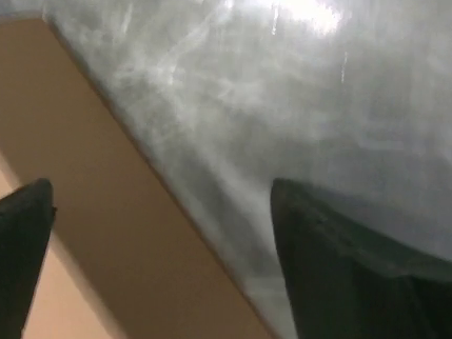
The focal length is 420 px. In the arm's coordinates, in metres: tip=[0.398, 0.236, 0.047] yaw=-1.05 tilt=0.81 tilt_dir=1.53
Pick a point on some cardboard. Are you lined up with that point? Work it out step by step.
Cardboard: at (138, 311)
Going straight down, the gripper lands at: (214, 156)
Gap right in the image: about 0.004 m
Gap up in the image: about -0.046 m
Image right, in the arm's axes = (cos(yaw), sin(yaw)) = (cos(-1.05), sin(-1.05)) = (0.498, -0.867)
Image up, in the arm's axes = (-sin(yaw), cos(yaw)) = (0.867, 0.498)
Move = gap right * image right + gap up * image up = 0.004 * (0.498, -0.867) + (-0.046) * (0.867, 0.498) = (-0.038, -0.026) m
Goal = tip + move = (0.398, 0.236) + (-0.038, -0.026) = (0.360, 0.210) m
Distance to move = sqrt((-0.038)^2 + (-0.026)^2) = 0.046 m
Lined up (within 0.02 m)? 0.046 >= 0.02, so no
